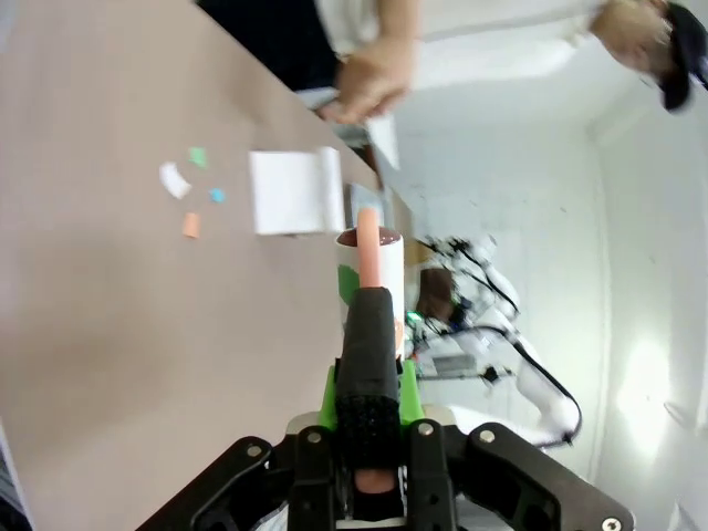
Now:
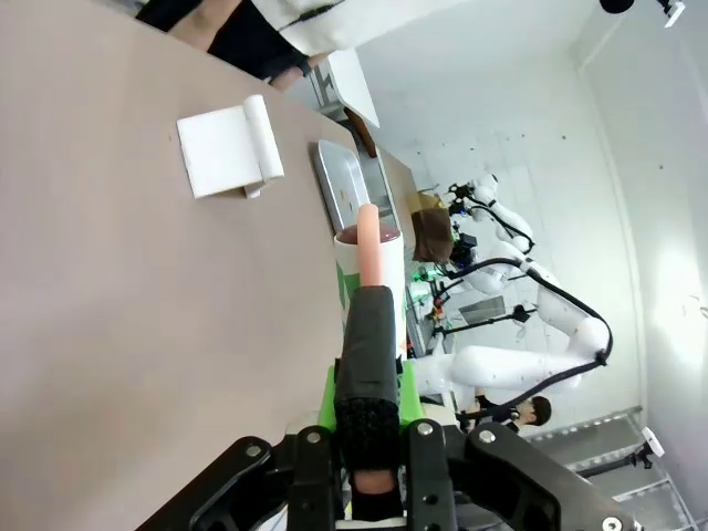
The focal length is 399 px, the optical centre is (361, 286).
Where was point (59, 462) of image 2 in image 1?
[112, 483]
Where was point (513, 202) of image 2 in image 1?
[504, 267]
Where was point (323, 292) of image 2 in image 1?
[334, 334]
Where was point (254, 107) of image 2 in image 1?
[329, 161]
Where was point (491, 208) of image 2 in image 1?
[486, 270]
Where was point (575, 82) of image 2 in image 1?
[588, 161]
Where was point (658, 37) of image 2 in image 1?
[680, 136]
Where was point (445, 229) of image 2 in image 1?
[447, 289]
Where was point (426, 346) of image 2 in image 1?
hidden
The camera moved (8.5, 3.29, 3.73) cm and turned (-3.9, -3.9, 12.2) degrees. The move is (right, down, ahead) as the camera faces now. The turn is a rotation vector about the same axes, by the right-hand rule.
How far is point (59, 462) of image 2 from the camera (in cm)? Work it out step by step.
Same point in image 1: (112, 483)
Lens distortion: too large to triangulate
Estimated depth ≈ 20.7 cm
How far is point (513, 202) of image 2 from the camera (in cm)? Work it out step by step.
Same point in image 1: (504, 267)
Lens distortion: too large to triangulate
Estimated depth ≈ 395.6 cm
